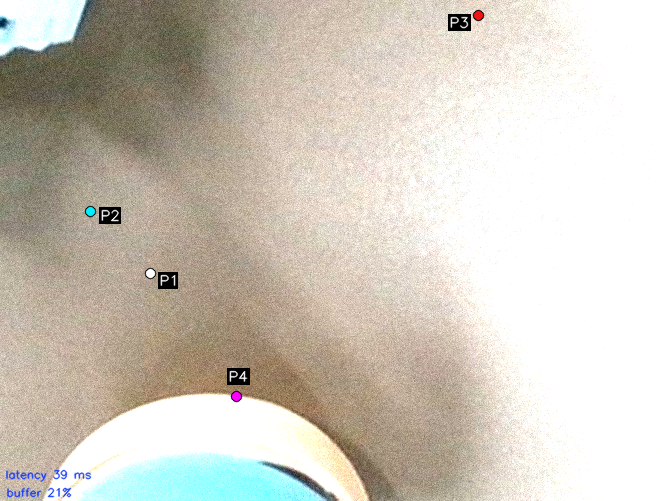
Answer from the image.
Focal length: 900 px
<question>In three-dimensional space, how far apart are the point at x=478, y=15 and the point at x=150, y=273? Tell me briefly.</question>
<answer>roughly 2.8 inches</answer>
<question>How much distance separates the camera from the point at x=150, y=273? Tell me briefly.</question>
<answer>Roughly 6.1 inches from the viewpoint.</answer>
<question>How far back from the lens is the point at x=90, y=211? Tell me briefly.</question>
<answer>About 6.0 inches from the camera.</answer>
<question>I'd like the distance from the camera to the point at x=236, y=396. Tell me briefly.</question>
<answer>I'd say 6.4 inches.</answer>
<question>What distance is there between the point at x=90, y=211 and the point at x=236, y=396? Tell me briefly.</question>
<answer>Just about 1.7 inches.</answer>
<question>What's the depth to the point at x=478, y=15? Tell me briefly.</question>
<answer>Its depth is about 5.8 inches.</answer>
